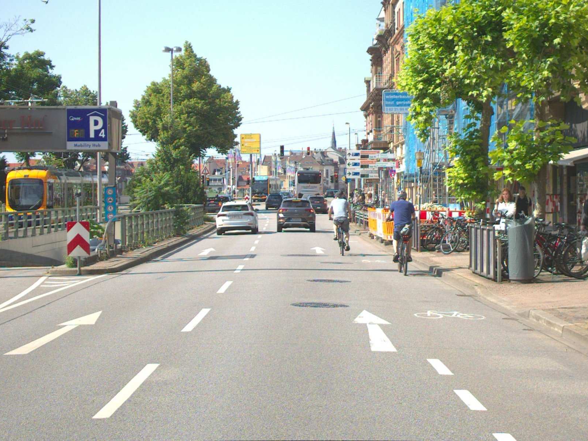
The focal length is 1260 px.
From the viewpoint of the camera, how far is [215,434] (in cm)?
835

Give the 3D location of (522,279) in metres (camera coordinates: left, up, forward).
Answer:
(-3.97, -1.02, 21.85)

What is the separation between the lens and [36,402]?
9.82 meters

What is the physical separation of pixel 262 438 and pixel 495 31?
18564mm

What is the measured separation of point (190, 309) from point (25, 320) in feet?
7.67

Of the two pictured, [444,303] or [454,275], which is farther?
[454,275]

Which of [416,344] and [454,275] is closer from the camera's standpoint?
[416,344]

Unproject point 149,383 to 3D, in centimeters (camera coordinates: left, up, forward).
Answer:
(122, -137, 1067)

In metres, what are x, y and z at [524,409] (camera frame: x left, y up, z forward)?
(-1.76, -1.43, 9.58)

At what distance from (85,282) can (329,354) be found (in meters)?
12.6

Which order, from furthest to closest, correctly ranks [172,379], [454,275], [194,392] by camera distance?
[454,275], [172,379], [194,392]

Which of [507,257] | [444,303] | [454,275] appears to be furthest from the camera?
[454,275]

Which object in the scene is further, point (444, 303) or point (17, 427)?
point (444, 303)

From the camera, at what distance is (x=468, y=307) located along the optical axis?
18.9m

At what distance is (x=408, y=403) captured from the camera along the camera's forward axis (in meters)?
9.66

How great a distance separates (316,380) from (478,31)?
1587 cm

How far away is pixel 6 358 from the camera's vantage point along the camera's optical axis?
12737mm

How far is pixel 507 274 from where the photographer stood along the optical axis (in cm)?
2240

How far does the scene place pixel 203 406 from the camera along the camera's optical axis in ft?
30.9

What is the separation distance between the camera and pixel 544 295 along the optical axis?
20030 mm

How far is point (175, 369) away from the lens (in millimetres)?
11572

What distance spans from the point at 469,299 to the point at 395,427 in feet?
39.0

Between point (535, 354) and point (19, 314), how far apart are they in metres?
8.00
